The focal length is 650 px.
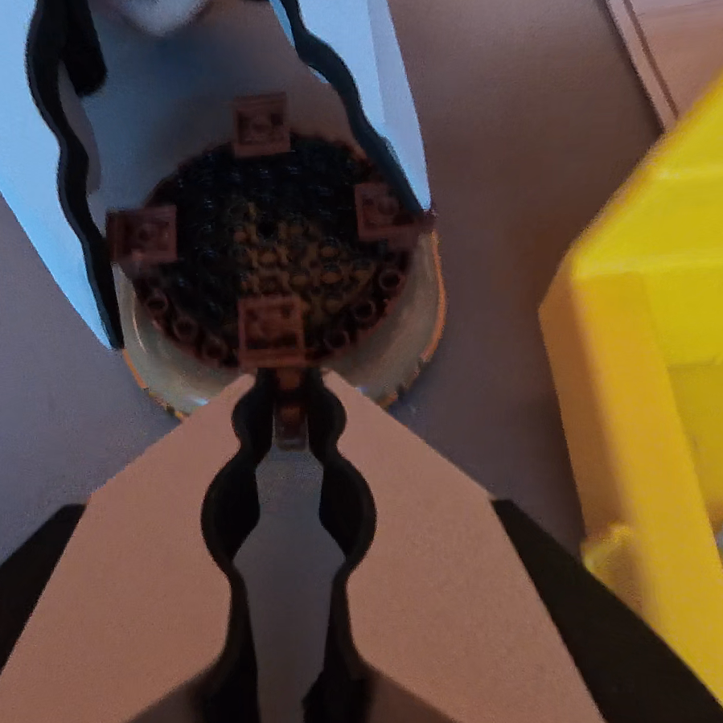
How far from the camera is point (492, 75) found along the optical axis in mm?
251

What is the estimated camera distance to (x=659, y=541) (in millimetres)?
131

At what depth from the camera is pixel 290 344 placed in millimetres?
159

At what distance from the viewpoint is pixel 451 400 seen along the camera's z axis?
19.7 cm

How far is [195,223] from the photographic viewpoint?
0.18 m

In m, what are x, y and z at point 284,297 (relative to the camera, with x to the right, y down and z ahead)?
(-0.021, -0.015, 0.165)

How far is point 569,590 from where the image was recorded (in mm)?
81

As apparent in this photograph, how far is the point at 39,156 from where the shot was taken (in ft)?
0.50

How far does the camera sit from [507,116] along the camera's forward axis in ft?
0.80

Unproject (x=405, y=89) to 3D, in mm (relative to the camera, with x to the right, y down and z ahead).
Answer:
(9, -64, 166)

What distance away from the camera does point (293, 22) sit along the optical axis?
0.16 metres

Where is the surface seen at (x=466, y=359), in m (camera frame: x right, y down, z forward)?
(0.031, 0.001, 0.202)
